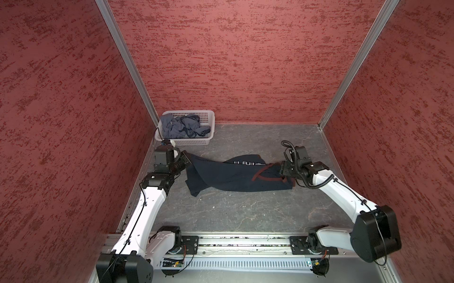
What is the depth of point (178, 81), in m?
1.008
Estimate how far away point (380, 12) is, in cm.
75.6
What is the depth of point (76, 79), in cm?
61.9
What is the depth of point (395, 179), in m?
0.709
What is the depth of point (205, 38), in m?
0.828
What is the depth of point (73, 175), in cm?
60.3
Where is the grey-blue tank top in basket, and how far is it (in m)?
(172, 126), 1.108 m
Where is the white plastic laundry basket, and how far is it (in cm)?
(207, 118), 120.4 cm
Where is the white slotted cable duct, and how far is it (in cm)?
(189, 264), 70.8 cm
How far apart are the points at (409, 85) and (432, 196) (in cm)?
41.0
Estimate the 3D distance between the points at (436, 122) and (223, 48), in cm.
88.0
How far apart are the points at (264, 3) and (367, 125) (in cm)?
75.8
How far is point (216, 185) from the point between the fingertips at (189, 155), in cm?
23.9
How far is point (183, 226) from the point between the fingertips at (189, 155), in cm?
33.7
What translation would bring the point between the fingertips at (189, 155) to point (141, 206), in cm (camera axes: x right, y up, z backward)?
-5.0, -11.4, 33.2
